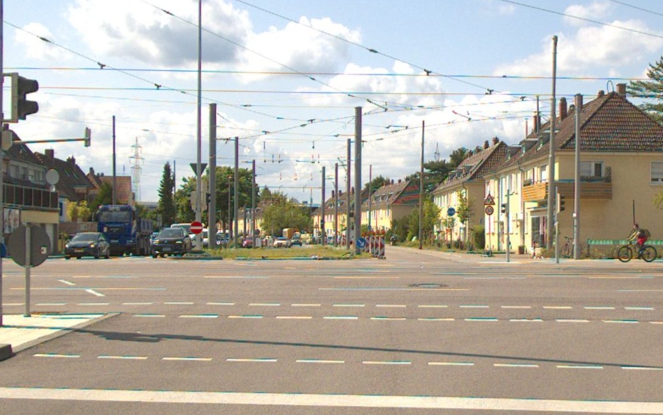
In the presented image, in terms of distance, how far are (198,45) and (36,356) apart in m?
40.4

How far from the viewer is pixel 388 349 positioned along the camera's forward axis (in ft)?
38.5

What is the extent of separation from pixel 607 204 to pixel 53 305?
49.8 metres

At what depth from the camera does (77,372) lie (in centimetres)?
1006

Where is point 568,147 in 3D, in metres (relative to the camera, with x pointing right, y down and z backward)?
(14.78, -3.57, -61.96)

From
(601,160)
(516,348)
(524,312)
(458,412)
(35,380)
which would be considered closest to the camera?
(458,412)

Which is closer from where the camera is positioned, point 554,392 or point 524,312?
point 554,392

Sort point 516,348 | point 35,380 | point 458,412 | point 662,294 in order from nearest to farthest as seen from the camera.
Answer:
point 458,412 < point 35,380 < point 516,348 < point 662,294

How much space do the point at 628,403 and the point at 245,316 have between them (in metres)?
7.79

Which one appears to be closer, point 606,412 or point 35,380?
point 606,412

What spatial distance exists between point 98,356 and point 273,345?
6.55ft

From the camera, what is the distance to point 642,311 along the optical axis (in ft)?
52.8

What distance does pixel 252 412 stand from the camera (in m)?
8.08

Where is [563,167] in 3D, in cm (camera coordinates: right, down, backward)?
(1445, -241, -6193)

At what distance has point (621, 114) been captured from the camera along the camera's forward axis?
64.0 meters

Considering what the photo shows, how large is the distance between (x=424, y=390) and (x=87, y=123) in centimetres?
4357

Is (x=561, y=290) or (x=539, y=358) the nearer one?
(x=539, y=358)

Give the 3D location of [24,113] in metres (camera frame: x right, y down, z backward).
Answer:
(-4.00, -1.16, -13.82)

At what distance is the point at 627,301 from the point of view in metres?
17.7

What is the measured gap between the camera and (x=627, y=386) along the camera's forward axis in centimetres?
938

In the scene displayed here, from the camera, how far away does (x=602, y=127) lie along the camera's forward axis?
207 feet

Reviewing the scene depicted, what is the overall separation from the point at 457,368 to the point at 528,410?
2.26m

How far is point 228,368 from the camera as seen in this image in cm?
1028
